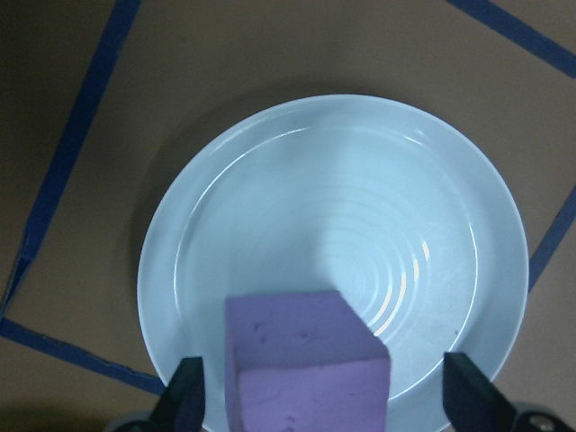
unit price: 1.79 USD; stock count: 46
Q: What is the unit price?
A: The unit price is 1.79 USD.
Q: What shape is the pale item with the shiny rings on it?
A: It is round.
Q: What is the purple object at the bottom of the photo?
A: It is a block.
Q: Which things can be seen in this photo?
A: There is a plate, a block, dark gripper fingers and a brownish surface with blue lines.
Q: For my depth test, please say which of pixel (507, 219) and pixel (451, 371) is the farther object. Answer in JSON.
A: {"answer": "pixel (507, 219)"}
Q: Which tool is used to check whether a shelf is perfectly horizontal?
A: A spirit level
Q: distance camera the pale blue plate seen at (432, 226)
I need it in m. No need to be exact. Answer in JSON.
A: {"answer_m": 0.21}
